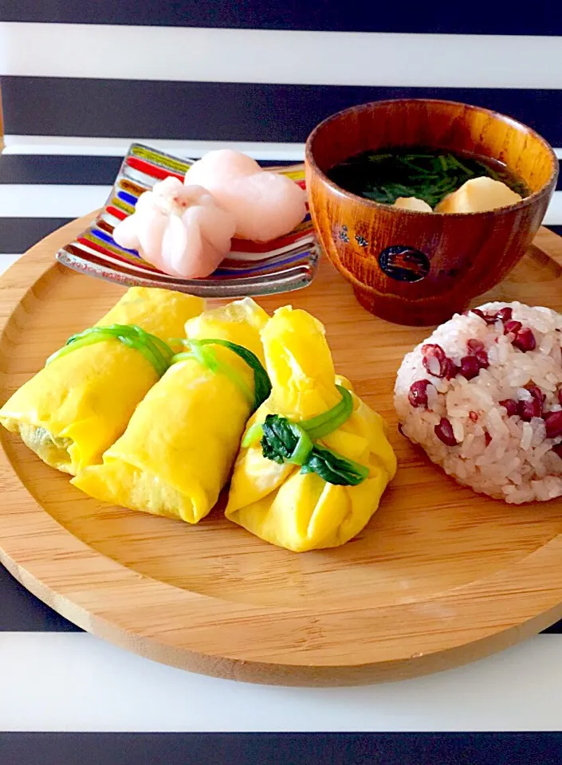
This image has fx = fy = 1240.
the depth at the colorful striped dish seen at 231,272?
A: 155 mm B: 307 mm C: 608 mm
C
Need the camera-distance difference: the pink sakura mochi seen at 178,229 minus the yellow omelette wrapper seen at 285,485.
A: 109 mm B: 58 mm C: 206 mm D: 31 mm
A
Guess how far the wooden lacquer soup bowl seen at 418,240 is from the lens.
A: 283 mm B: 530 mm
B
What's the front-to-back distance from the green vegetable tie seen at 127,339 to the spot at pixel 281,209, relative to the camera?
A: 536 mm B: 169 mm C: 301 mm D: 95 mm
D
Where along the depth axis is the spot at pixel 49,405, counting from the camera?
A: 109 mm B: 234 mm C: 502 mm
C
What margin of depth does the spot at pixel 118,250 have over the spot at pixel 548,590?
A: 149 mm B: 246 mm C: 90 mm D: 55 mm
A
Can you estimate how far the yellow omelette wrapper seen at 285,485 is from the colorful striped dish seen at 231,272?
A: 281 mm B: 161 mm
B
